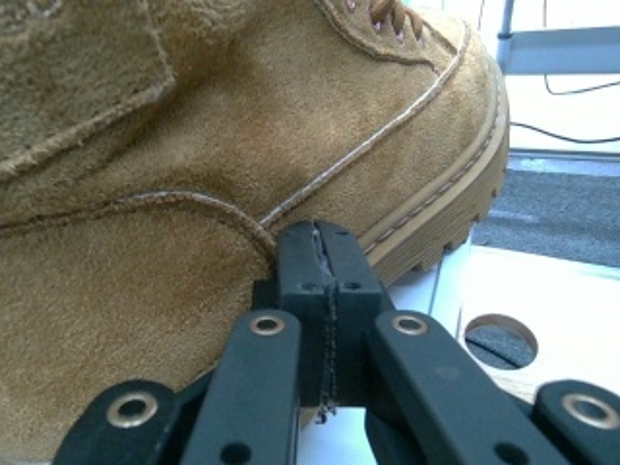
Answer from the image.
- At what distance from the camera does the surface at x=334, y=390 appear, in cm? Digits only.
= 8.4
- How far would I have to move to get from the surface at x=254, y=194 to the surface at x=518, y=142 in a straight line, in cm? Digits only.
= 172.0
- Camera distance of the surface at x=254, y=194, in cm? Digits only.
= 9.7
- Depth check: which is nearer the camera, the surface at x=518, y=142 or the surface at x=568, y=340?
= surface at x=568, y=340
- Tell me the distance between the surface at x=334, y=390 and the surface at x=570, y=99. Give it in cm. Digits only.
= 204.1
- Please tell me the depth of the surface at x=555, y=148 as seen from the camera. Give it in cm. Digits only.
= 154.8
- I need to know which of the surface at x=570, y=99 and the surface at x=270, y=217 is farther from the camera.
= surface at x=570, y=99
- Length of the straight line joining the surface at x=555, y=148 and the surface at x=568, y=340, in cm? Digits only.
= 144.4
